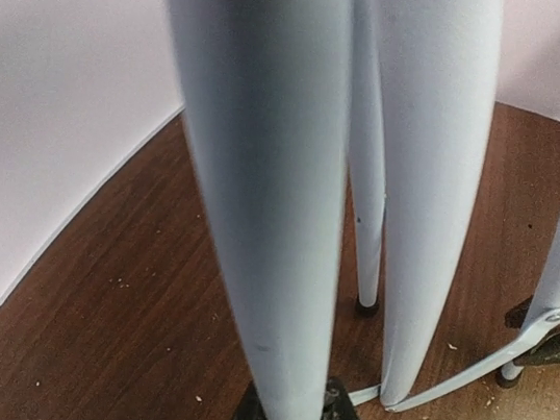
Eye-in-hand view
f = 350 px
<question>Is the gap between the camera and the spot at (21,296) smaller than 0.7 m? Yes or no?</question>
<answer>yes</answer>
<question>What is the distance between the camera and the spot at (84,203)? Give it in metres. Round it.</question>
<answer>0.42 m</answer>
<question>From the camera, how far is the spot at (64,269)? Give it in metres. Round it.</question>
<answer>0.36 m</answer>
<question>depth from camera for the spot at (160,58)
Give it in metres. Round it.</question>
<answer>0.50 m</answer>
